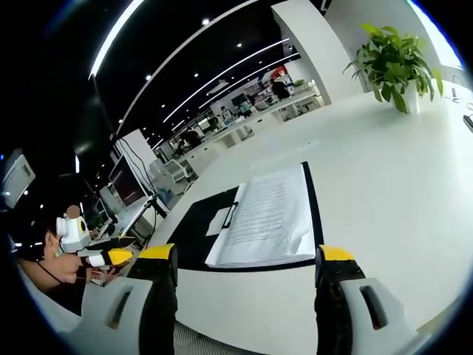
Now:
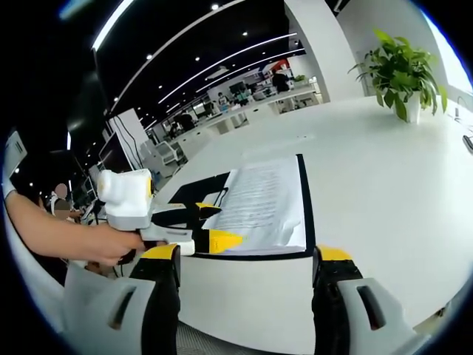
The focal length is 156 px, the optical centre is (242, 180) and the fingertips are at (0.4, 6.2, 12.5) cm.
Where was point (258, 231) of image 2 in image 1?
[268, 243]
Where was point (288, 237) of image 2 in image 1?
[297, 246]
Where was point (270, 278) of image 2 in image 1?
[280, 286]
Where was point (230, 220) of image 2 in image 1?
[241, 234]
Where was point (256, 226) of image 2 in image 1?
[266, 238]
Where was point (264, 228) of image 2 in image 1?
[273, 239]
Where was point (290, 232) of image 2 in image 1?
[298, 241]
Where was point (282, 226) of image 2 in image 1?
[291, 236]
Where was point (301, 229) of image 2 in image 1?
[309, 237]
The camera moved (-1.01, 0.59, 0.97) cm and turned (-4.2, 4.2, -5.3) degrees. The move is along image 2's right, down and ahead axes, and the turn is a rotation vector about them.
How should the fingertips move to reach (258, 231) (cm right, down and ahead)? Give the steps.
In image 1: (268, 243)
Lens distortion: small
Without the rotation = (268, 243) rotated by (4.2, -4.2, 5.3) degrees = (251, 231)
Disparity in x = 251 - 258 = -7 px, too small to triangulate
Depth: about 25.3 cm
Right of the camera: about 2.6 cm
Down from the camera: about 8.6 cm
Offset = (right, down, depth) - fingertips = (2.6, 8.6, 25.3) - (0.4, 6.2, 12.5) = (2.2, 2.4, 12.8) cm
Would the fingertips close on that exact spot? no
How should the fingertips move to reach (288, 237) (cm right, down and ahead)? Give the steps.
In image 1: (297, 246)
Lens distortion: too large to triangulate
Depth: about 21.5 cm
Right of the camera: about 6.9 cm
Down from the camera: about 8.4 cm
Offset = (right, down, depth) - fingertips = (6.9, 8.4, 21.5) - (0.4, 6.2, 12.5) = (6.5, 2.2, 9.0) cm
Would the fingertips close on that exact spot? no
